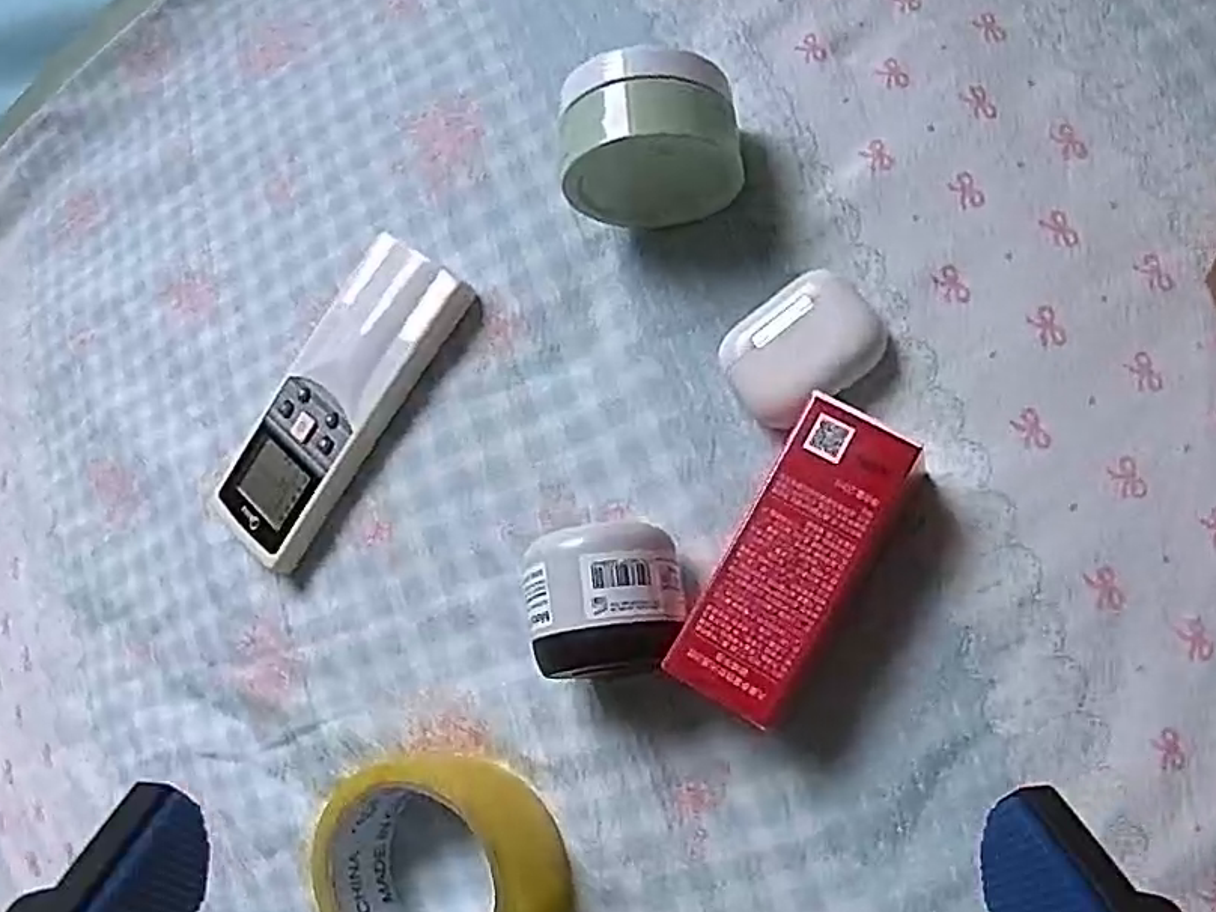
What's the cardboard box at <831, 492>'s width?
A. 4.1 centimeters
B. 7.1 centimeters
A
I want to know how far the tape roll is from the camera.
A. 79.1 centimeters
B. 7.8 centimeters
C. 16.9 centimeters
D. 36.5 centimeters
D
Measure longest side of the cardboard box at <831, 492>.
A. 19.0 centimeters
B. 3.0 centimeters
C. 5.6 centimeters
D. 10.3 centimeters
D
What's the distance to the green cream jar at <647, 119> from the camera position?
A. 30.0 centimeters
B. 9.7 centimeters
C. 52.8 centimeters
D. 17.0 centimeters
A
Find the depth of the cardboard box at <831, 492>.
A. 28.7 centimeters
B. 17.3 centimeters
A
